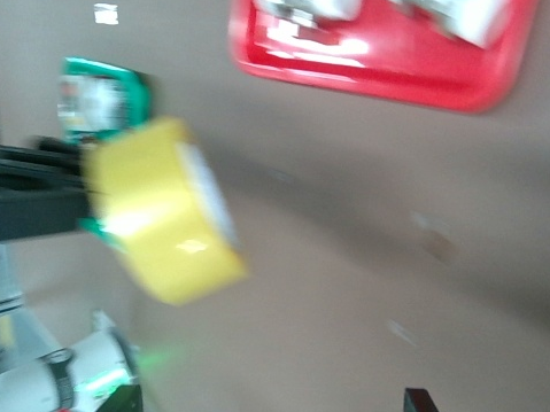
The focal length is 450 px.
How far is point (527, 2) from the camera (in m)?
0.353
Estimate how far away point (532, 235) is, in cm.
38.8
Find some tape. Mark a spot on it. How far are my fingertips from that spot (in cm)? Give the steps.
Where the fingertips would meet: pixel (277, 398), depth ≈ 16.4 cm
Tape: pixel (157, 203), depth ≈ 26.4 cm
Ahead = object depth − fingertip depth = 26.4 − 16.4 = 10.0 cm
Right of the fingertips ≈ -7.8 cm
Down from the fingertips ≈ -8.0 cm
Distance = √(ahead² + right² + down²) = √(10.0² + (-7.8)² + (-8.0)²) = 15.0 cm
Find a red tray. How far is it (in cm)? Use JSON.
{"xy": [389, 54], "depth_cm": 43.9}
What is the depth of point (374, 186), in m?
0.484
